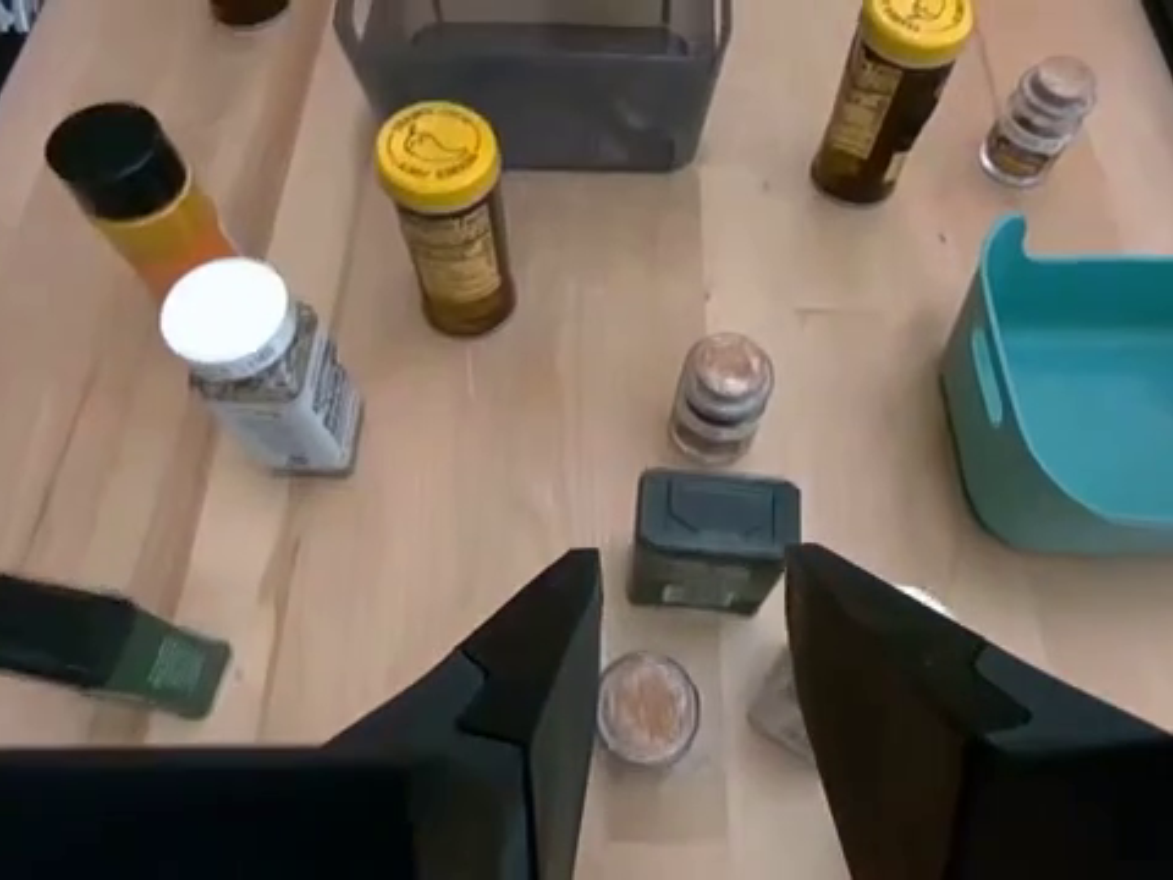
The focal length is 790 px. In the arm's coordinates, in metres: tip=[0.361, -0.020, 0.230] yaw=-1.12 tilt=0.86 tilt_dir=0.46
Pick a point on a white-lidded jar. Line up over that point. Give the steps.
White-lidded jar: pixel (252, 341)
Where the gripper would land: (647, 755)
Error right in the image ≈ -0.138 m
Error up in the image ≈ 0.127 m
Image right, in the arm's axes = (cos(yaw), sin(yaw)) = (cos(-1.12), sin(-1.12)) = (0.436, -0.900)
Image up, in the arm's axes = (-sin(yaw), cos(yaw)) = (0.900, 0.436)
Move = error right × image right + error up × image up = -0.138 × (0.436, -0.900) + 0.127 × (0.900, 0.436) = (0.054, 0.180) m
Target = tip + move = (0.361, -0.020) + (0.054, 0.180) = (0.415, 0.160) m
Distance to move = √(0.054² + 0.180²) = 0.188 m
Already lined up (within 0.02 m)? 0.188 ≥ 0.02, so no
